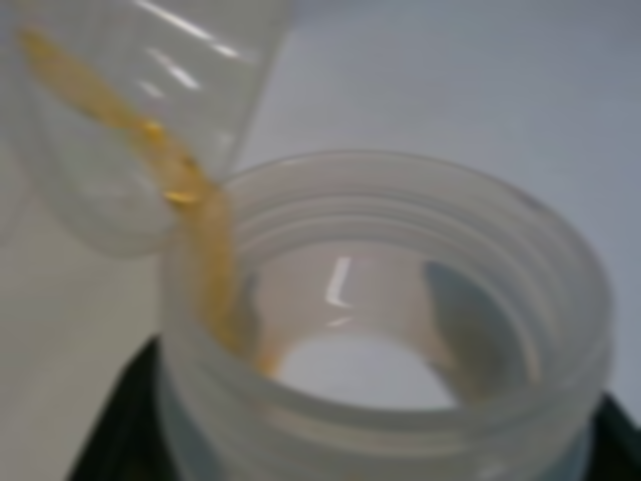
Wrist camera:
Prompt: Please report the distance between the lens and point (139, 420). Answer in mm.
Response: 64

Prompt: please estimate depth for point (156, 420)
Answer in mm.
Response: 67

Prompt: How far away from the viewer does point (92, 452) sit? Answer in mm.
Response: 60

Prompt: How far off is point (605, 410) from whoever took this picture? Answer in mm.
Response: 73

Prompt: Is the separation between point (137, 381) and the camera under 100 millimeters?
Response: yes

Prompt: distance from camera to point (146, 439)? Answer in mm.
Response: 65

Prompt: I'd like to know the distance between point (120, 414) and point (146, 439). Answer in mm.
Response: 6

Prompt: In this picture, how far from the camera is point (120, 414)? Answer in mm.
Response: 64

